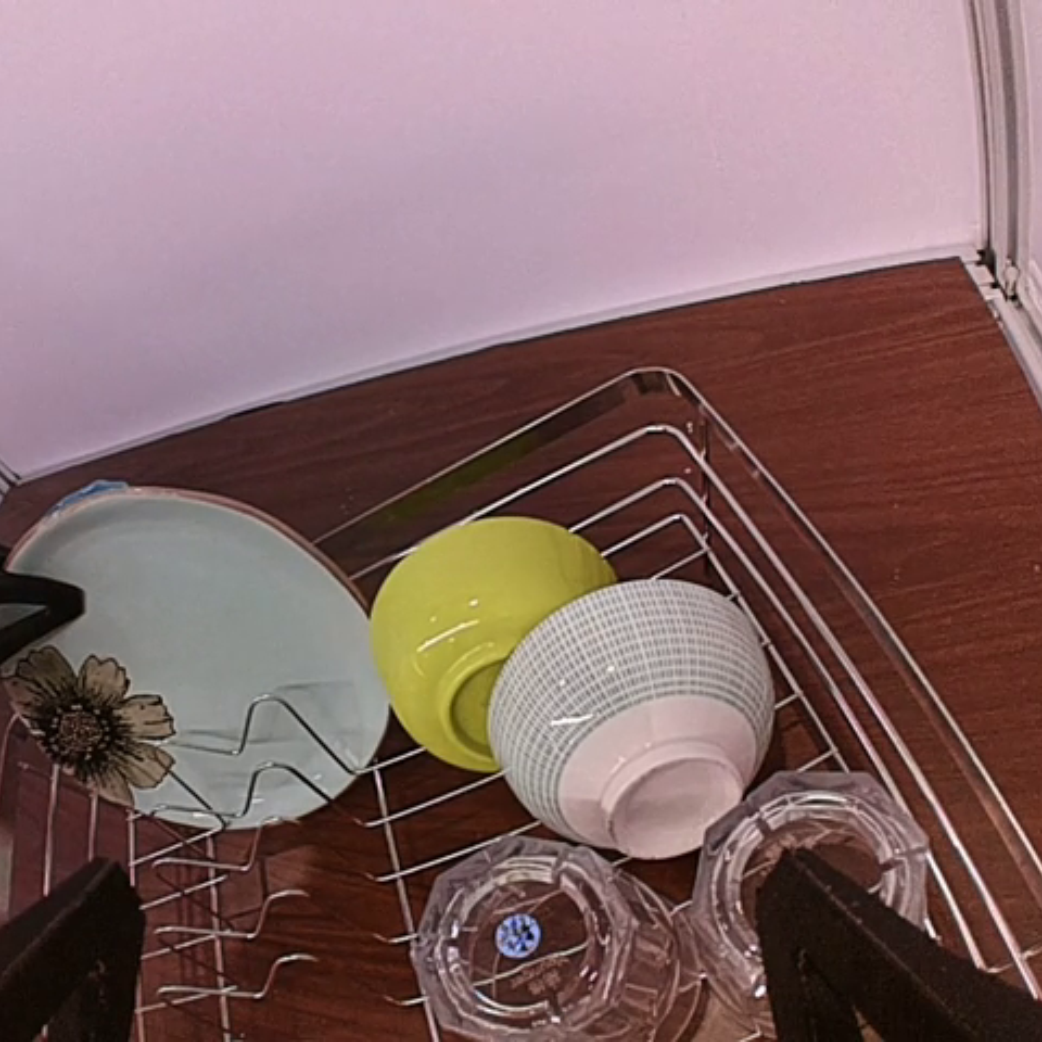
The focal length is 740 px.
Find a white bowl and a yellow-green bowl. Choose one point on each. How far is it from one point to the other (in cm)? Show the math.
White bowl: at (630, 715), depth: about 22.2 cm
Yellow-green bowl: at (476, 587), depth: about 27.7 cm
Difference in the image plane: about 5.9 cm
Depth difference = 27.7 - 22.2 = 5.5 cm
Distance = sqrt(difference in the image plane^2 + depth difference^2) = sqrt(5.9^2 + 5.5^2) = 8.1 cm
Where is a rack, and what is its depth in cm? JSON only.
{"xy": [315, 899], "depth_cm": 34.1}
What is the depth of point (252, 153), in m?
0.52
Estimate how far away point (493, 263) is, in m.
0.56
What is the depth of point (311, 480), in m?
0.57
